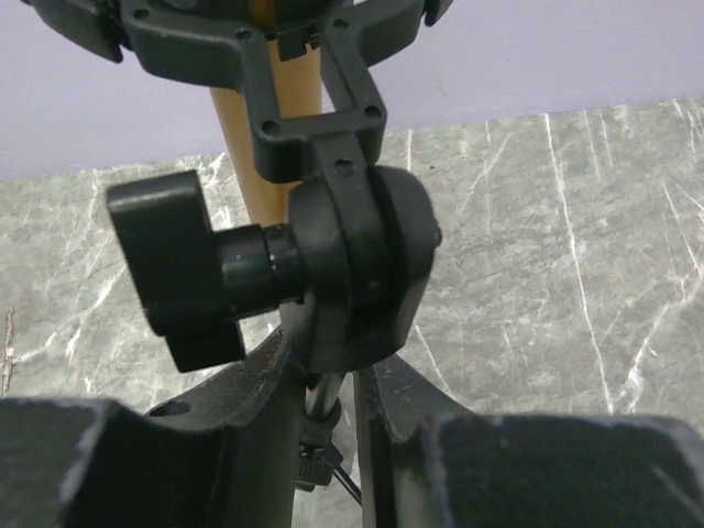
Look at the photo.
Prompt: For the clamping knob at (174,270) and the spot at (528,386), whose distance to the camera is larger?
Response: The spot at (528,386).

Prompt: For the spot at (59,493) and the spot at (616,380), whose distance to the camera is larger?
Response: The spot at (616,380).

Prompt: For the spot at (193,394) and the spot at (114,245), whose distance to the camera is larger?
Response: The spot at (114,245).

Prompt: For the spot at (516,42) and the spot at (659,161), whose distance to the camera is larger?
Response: The spot at (659,161).

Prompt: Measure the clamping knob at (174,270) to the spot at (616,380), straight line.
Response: Roughly 39.9 centimeters.

